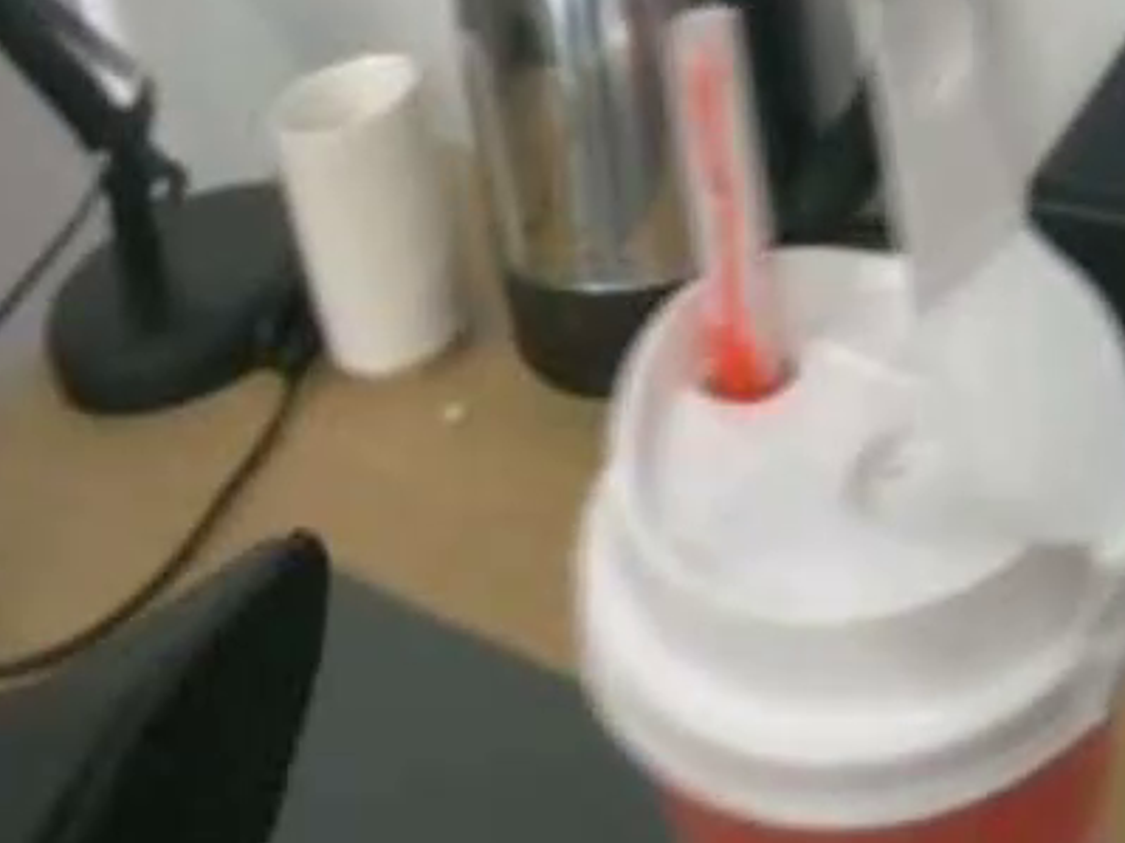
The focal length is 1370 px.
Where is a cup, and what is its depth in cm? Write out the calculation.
Pixel: (353, 128)
Edge pixels: (294, 235), (445, 197)
Apparent size = √((445 - 294)² + (235 - 197)²) = 156 px
Physical size ≈ 6.8 cm
Distance = focal length × physical size / apparent size = 1370 × 6.8 / 156 = 59.7 cm
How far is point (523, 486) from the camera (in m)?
0.570
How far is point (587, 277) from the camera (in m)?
0.583
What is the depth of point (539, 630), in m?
0.506
